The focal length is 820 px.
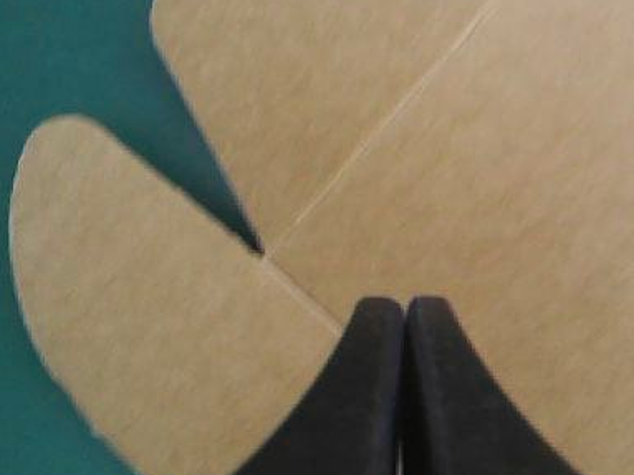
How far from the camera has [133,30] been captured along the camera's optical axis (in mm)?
333

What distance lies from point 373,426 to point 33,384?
280 millimetres

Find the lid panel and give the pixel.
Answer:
(611, 113)

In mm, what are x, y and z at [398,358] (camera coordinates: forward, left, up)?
(101, -10, -15)

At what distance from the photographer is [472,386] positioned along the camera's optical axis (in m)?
0.09

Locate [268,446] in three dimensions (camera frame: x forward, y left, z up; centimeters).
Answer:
(8.4, 0.4, -2.0)

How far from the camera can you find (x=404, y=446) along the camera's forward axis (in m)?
0.11

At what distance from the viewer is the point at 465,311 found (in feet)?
0.80

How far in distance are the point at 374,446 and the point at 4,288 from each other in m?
0.29

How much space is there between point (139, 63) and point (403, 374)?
26.1 centimetres

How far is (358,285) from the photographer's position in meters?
0.26

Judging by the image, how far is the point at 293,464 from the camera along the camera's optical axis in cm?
8.0

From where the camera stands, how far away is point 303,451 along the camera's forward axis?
82 millimetres

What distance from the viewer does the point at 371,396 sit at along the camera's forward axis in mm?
92
